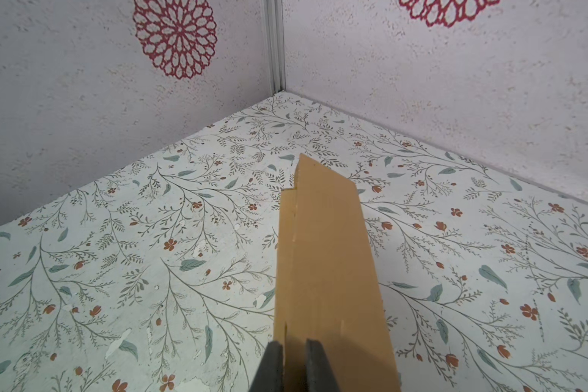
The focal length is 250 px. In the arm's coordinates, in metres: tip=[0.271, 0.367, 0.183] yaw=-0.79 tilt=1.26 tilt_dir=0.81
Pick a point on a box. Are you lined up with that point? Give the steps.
Box: at (329, 306)
Where the gripper would land if it went straight down: (296, 358)
Error right in the image ≈ 0.015 m
Error up in the image ≈ 0.026 m
Image right, in the arm's axes = (cos(yaw), sin(yaw)) = (cos(-0.79), sin(-0.79)) = (0.704, -0.710)
Image up, in the arm's axes = (-sin(yaw), cos(yaw)) = (0.710, 0.704)
Move = error right × image right + error up × image up = 0.015 × (0.704, -0.710) + 0.026 × (0.710, 0.704) = (0.029, 0.008) m
Goal = tip + move = (0.271, 0.367) + (0.029, 0.008) = (0.300, 0.375) m
Length of the move = √(0.029² + 0.008²) = 0.030 m
Lined up (within 0.02 m)? 0.030 ≥ 0.02, so no
